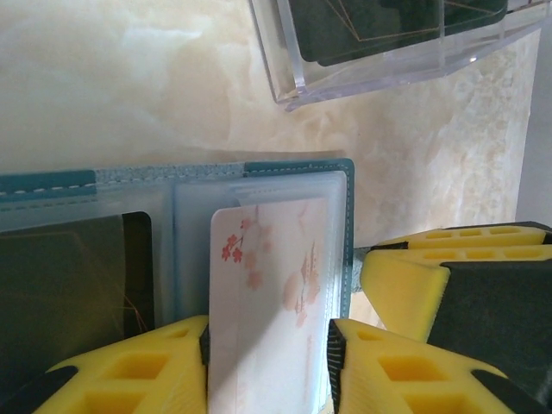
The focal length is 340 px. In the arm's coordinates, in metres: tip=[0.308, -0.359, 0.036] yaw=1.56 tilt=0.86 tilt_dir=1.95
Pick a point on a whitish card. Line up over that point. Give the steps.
Whitish card: pixel (267, 285)
Going straight down, the gripper lands at: (253, 324)
Gap right in the picture: about 0.007 m
Gap up in the picture: about 0.010 m
Picture right, in the arm's axes = (cos(yaw), sin(yaw)) = (cos(1.56), sin(1.56)) = (0.011, 1.000)
Picture up, in the arm's axes = (-sin(yaw), cos(yaw)) = (-1.000, 0.011)
Move = gap right * picture right + gap up * picture up = 0.007 * (0.011, 1.000) + 0.010 * (-1.000, 0.011) = (-0.010, 0.007) m
Goal = tip + move = (0.308, -0.359) + (-0.010, 0.007) = (0.298, -0.352) m
Length of the move = sqrt((-0.010)^2 + 0.007^2) = 0.012 m
Lined up to begin with (within 0.02 m)? 0.012 < 0.02, so yes
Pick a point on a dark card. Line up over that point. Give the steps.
Dark card: pixel (69, 285)
Going straight down, the gripper lands at: (253, 324)
Gap right in the picture: about -0.044 m
Gap up in the picture: about 0.022 m
Picture right, in the arm's axes = (cos(yaw), sin(yaw)) = (cos(1.56), sin(1.56)) = (0.011, 1.000)
Picture up, in the arm's axes = (-sin(yaw), cos(yaw)) = (-1.000, 0.011)
Move = gap right * picture right + gap up * picture up = -0.044 * (0.011, 1.000) + 0.022 * (-1.000, 0.011) = (-0.022, -0.044) m
Goal = tip + move = (0.308, -0.359) + (-0.022, -0.044) = (0.286, -0.403) m
Length of the move = sqrt((-0.022)^2 + (-0.044)^2) = 0.049 m
Lined up to begin with (within 0.02 m)? 0.049 >= 0.02, so no
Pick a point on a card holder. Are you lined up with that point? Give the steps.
Card holder: pixel (297, 164)
Going straight down, the gripper lands at: (253, 324)
Gap right in the picture: about 0.033 m
Gap up in the picture: about 0.045 m
Picture right, in the arm's axes = (cos(yaw), sin(yaw)) = (cos(1.56), sin(1.56)) = (0.011, 1.000)
Picture up, in the arm's axes = (-sin(yaw), cos(yaw)) = (-1.000, 0.011)
Move = gap right * picture right + gap up * picture up = 0.033 * (0.011, 1.000) + 0.045 * (-1.000, 0.011) = (-0.045, 0.033) m
Goal = tip + move = (0.308, -0.359) + (-0.045, 0.033) = (0.263, -0.326) m
Length of the move = sqrt((-0.045)^2 + 0.033^2) = 0.056 m
Lined up (within 0.02 m)? 0.056 >= 0.02, so no
